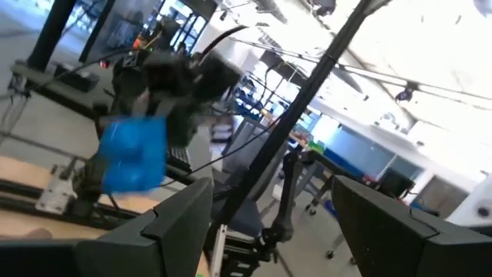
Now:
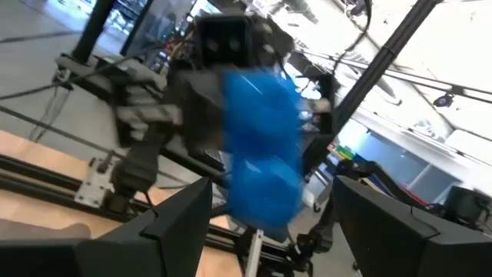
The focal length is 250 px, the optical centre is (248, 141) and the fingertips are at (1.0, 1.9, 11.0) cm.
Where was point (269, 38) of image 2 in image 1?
[199, 70]
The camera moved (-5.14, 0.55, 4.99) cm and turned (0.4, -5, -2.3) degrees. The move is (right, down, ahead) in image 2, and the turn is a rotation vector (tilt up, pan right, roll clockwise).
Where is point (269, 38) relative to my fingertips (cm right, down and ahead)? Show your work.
Same point in image 1: (199, 70)
Lens distortion: small
With the camera's turn undone = (199, 70) rotated by (-0.4, 5, 2.3) degrees = (224, 71)
Disparity in x = 224 − 269 = -45 px
Pixels from centre = 224 − 248 = -24 px
Depth = (focal length × move right − pixels from centre × move ahead) ÷ disparity = (250 × (-5.14) − (-24) × 4.99) ÷ (-45) = (-1285 − (-119.76)) ÷ (-45) = -1165.24 ÷ (-45) = 25.9 cm
Right of the camera = (x − centre x) × depth ÷ focal length = (269 − 248) × 25.9 ÷ 250 = 2.2 cm
Down from the camera = (y − centre y) × depth ÷ focal length = (38 − 141) × 25.9 ÷ 250 = -10.7 cm
Offset = (right, down, depth) − fingertips = (2.2, -10.7, 25.9) − (1.0, 1.9, 11.0) = (1.2, -12.6, 14.9) cm
Between the fingers? no
